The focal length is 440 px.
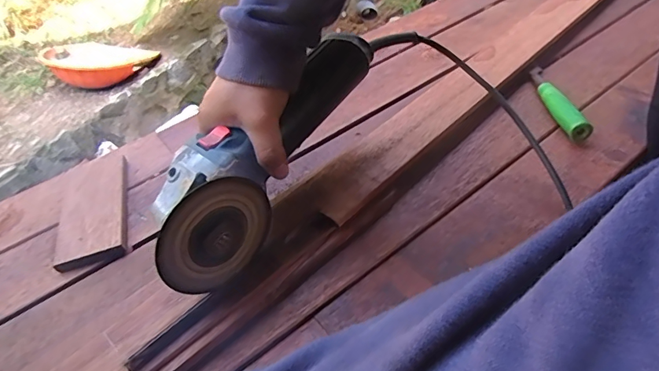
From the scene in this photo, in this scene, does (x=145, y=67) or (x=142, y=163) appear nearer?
(x=142, y=163)

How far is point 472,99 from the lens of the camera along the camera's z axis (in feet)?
1.765

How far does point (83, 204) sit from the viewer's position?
0.524 m

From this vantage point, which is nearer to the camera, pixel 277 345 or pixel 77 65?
pixel 277 345

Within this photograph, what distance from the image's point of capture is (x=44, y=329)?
1.393ft

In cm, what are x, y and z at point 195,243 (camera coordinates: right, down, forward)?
(-10.2, 4.5, 35.0)

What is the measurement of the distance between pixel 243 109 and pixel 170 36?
2226 mm

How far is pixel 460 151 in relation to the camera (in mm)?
520

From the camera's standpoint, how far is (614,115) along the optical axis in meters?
0.531

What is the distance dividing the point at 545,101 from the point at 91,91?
6.694 feet

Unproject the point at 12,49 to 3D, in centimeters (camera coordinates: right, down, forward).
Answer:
(-151.7, -65.6, 223.9)

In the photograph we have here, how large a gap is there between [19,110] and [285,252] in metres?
2.105

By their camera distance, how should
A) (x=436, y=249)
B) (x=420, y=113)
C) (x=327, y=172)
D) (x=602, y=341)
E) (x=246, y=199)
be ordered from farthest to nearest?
(x=420, y=113) → (x=327, y=172) → (x=436, y=249) → (x=246, y=199) → (x=602, y=341)

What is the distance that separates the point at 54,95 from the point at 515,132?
85.60 inches

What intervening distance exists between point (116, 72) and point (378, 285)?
2.031m

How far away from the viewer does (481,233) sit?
42.8 centimetres

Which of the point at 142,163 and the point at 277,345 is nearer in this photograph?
the point at 277,345

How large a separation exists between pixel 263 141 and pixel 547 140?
34.4cm

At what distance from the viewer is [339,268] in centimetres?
42.5

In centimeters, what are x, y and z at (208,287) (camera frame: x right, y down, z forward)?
(-10.0, 8.6, 38.3)

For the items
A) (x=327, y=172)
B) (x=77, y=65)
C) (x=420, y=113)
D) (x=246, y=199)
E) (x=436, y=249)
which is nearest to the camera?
(x=246, y=199)

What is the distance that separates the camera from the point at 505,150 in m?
0.509

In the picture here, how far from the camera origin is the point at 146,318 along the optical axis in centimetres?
38.0
